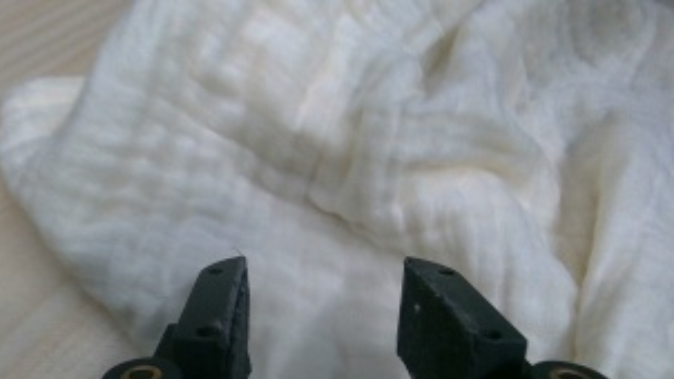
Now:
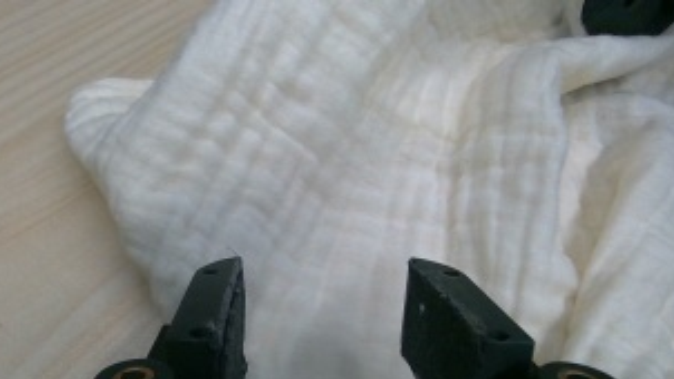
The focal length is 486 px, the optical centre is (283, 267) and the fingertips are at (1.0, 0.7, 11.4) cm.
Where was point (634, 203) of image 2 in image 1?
[623, 201]
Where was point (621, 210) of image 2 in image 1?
[610, 210]
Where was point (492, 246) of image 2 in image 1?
[472, 254]
